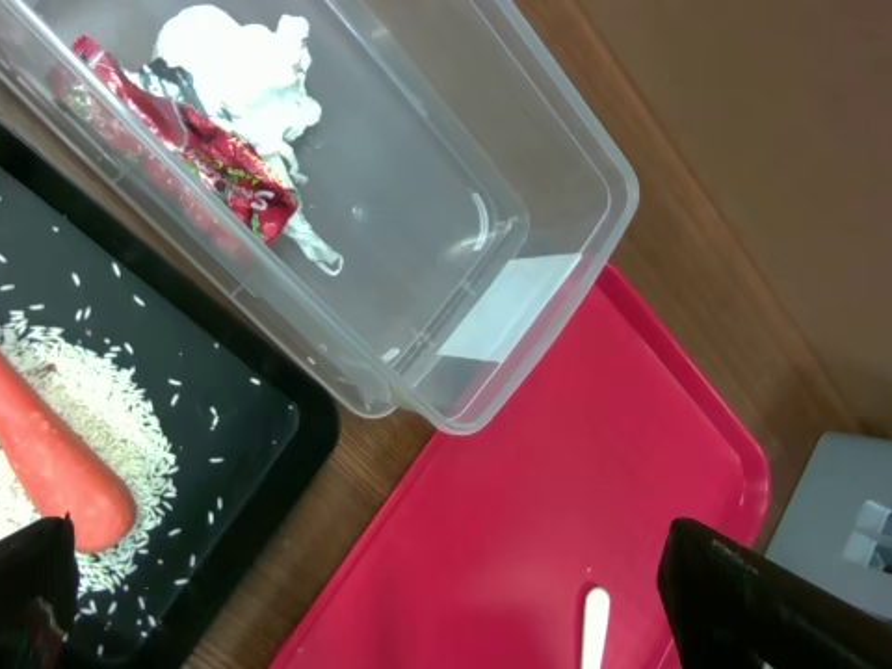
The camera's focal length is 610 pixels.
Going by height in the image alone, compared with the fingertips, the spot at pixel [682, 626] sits lower.
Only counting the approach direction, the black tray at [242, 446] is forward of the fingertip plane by 20.5 centimetres.
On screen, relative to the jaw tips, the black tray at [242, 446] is higher.
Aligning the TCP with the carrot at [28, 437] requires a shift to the left.
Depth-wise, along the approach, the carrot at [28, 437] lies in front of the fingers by 14.8 centimetres.
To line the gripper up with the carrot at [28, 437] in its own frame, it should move 15.3 centimetres to the left and 8.5 centimetres down.
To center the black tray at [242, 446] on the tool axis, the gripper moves 7.3 centimetres to the left and 13.2 centimetres down.
